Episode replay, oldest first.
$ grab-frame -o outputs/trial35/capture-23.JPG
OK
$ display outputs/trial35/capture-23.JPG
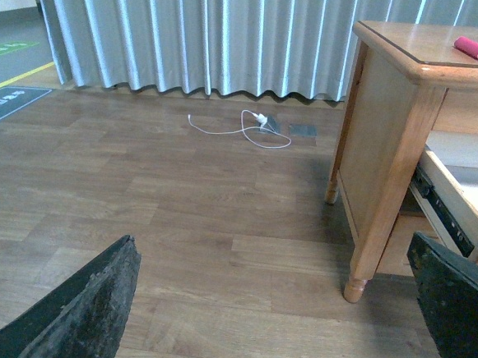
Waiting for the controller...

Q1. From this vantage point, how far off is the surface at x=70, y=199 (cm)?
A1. 101.7

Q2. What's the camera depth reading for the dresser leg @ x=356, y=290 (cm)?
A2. 70.0

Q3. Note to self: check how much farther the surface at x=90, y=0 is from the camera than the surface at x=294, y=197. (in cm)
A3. 55.1

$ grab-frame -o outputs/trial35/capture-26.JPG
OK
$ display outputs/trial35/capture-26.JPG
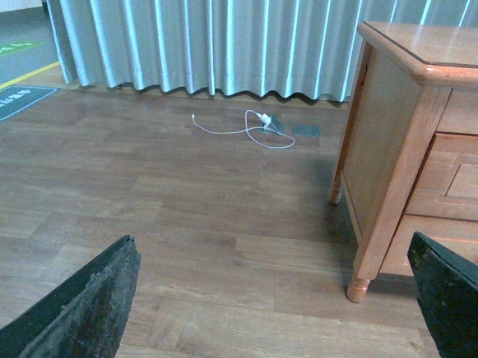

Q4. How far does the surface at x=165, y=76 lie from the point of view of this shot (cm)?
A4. 181.8

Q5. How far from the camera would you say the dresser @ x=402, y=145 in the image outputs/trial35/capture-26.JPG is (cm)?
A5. 49.6

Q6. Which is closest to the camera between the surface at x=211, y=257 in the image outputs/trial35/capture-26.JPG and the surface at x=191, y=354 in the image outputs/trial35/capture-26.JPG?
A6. surface at x=191, y=354 in the image outputs/trial35/capture-26.JPG

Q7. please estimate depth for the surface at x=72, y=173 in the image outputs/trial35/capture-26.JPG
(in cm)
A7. 114.8

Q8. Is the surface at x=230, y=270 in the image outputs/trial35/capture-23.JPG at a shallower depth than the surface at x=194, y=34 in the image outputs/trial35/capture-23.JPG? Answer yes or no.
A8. yes

